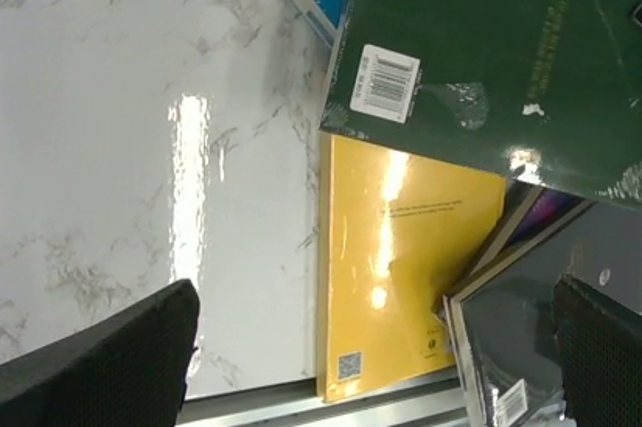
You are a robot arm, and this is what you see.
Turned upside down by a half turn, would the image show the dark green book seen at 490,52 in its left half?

yes

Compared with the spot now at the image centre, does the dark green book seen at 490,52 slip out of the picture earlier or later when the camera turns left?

earlier

